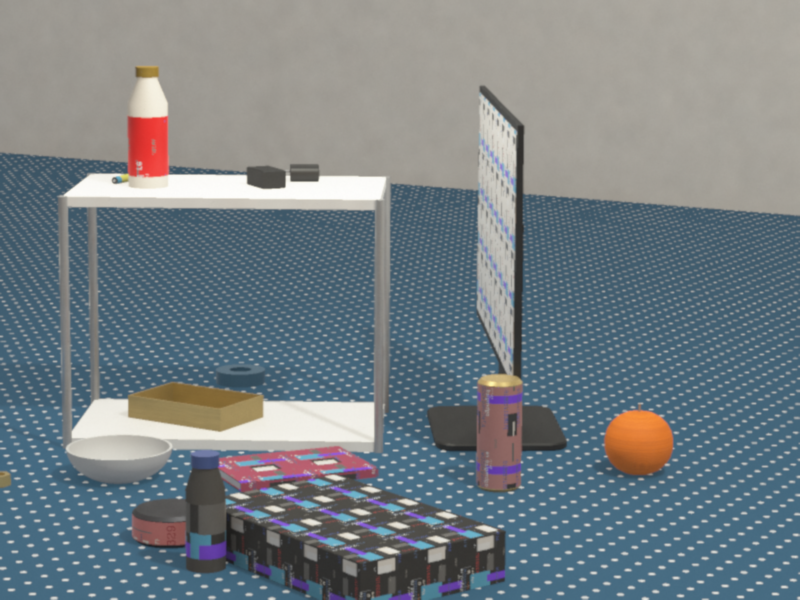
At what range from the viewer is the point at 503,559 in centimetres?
237.1

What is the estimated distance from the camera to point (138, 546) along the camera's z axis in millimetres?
2494

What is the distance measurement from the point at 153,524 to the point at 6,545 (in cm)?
16.4

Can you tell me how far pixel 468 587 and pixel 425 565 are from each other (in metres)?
0.067

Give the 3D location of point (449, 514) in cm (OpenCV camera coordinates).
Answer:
(5.2, 22.7, 242.5)

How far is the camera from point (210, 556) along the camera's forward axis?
2396 mm

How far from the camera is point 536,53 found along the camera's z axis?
5.270 meters

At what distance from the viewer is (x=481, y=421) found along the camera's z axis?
2717 mm

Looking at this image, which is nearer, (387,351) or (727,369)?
(387,351)

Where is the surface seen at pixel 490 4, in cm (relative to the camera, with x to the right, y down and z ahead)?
(21.0, -68.5, 530.8)

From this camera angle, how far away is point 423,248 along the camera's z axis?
4533mm

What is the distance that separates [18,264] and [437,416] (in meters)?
1.480

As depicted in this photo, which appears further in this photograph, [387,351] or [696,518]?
[387,351]

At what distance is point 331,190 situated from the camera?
115.63 inches

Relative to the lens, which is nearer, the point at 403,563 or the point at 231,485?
the point at 403,563

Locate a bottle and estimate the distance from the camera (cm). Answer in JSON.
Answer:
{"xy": [147, 132], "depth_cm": 292.6}

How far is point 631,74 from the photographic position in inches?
203.30

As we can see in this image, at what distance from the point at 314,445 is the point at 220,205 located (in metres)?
0.329
